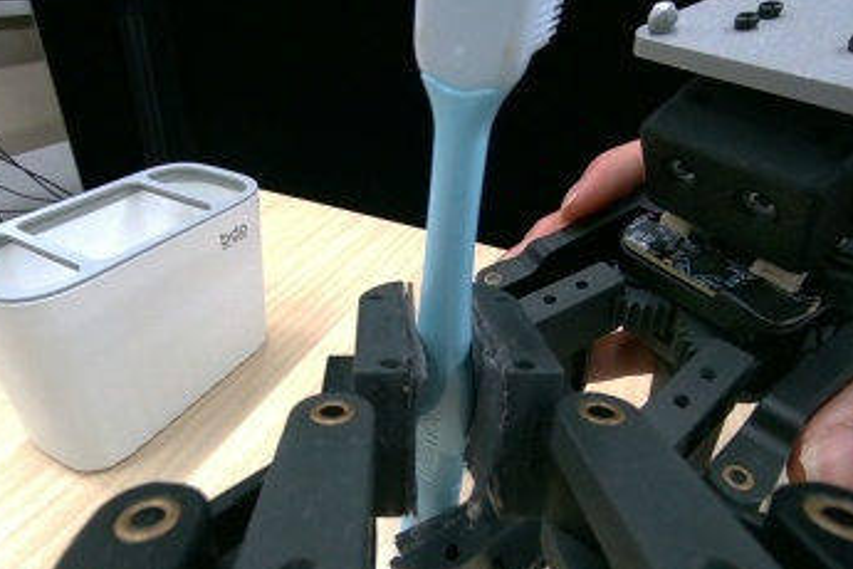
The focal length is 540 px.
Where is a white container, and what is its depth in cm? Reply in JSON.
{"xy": [105, 288], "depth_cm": 22.8}
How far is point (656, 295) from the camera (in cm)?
14.0
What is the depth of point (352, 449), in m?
0.064
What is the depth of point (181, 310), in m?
0.273
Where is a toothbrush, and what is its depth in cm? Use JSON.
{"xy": [483, 30], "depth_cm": 6.8}
